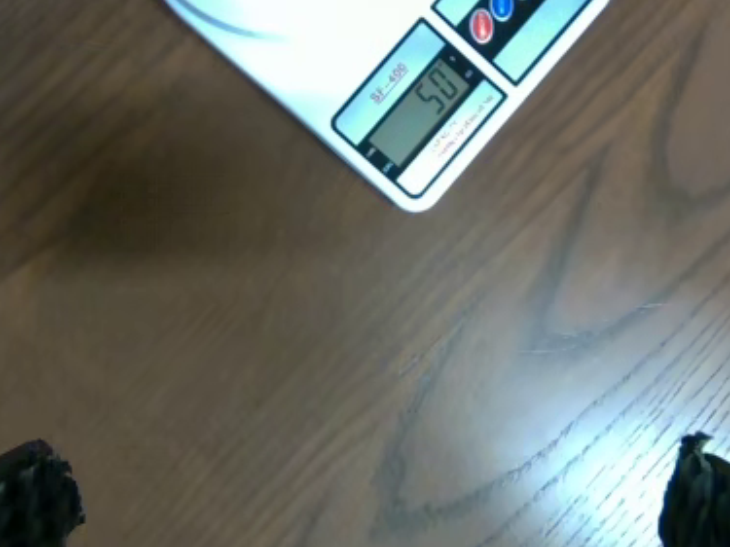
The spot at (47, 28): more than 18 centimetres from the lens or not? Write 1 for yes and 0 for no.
1
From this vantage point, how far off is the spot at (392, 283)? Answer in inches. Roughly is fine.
Roughly 12 inches
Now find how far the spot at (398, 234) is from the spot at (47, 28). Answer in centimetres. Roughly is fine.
Roughly 21 centimetres
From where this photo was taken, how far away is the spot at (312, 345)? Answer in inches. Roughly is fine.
Roughly 12 inches
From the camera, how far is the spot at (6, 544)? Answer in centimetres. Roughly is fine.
Roughly 8 centimetres
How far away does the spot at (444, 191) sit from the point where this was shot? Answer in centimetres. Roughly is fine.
Roughly 31 centimetres
